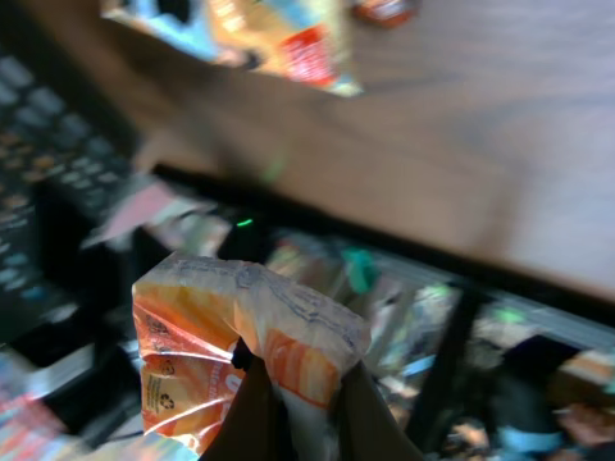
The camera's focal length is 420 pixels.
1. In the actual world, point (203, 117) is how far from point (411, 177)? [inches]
7.7 in
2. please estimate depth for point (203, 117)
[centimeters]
37.0 cm
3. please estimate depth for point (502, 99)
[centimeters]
19.0 cm
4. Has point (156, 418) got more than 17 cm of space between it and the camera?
nope
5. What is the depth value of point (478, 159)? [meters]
0.236 m
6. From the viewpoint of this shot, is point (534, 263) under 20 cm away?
nope
